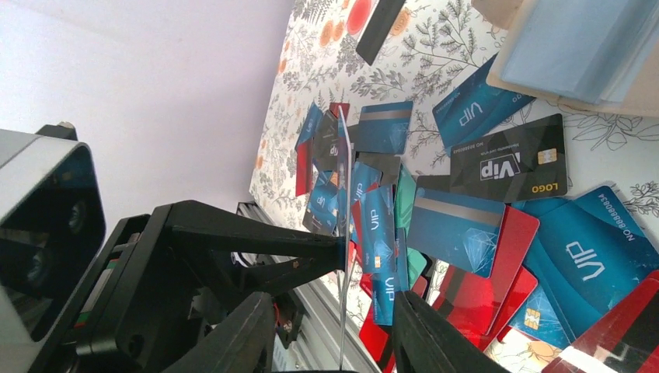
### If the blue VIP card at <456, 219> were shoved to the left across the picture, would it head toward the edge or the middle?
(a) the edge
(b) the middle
b

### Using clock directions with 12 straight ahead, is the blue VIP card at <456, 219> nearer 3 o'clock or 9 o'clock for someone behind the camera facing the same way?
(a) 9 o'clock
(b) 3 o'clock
b

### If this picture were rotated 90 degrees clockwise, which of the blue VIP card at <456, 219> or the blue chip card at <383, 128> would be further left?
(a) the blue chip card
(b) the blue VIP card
b

